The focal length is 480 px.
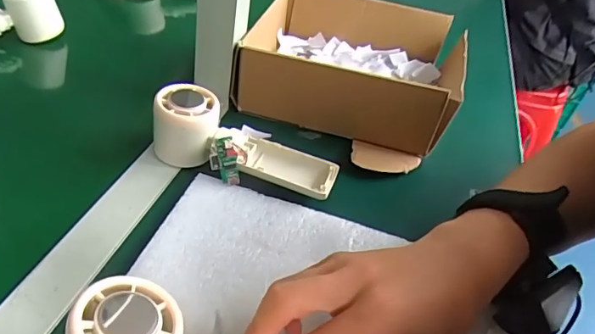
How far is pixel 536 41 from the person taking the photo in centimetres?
131.0

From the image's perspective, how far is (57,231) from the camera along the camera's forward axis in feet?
2.56

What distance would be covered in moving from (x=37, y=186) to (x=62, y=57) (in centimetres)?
25.9

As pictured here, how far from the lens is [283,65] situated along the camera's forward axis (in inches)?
18.17

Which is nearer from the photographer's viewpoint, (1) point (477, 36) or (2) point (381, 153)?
(2) point (381, 153)

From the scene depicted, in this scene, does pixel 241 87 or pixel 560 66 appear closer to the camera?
pixel 241 87

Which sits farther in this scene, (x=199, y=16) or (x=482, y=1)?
(x=482, y=1)

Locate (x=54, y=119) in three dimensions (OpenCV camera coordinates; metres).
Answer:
(-0.360, -0.071, 0.676)

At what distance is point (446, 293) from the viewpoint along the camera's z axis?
25.9cm

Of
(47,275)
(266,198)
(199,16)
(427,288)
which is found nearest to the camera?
(427,288)

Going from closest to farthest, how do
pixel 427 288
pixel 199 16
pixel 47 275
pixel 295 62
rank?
pixel 427 288 → pixel 47 275 → pixel 295 62 → pixel 199 16

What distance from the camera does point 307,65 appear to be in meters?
0.46

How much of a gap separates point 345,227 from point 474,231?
10.3 cm

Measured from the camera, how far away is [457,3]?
3.531ft

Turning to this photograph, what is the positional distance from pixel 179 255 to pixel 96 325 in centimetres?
11.7

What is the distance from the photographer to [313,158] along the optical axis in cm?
42.4

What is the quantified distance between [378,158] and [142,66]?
42.2 centimetres

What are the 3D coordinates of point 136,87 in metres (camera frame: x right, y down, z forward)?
(-0.239, -0.115, 0.689)

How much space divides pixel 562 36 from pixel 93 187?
3.758ft

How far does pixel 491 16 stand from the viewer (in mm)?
1059

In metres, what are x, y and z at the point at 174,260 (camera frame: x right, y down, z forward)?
(-0.088, 0.066, 0.326)

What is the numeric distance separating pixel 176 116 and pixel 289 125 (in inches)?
5.54

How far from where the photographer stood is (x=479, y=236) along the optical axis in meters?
0.30
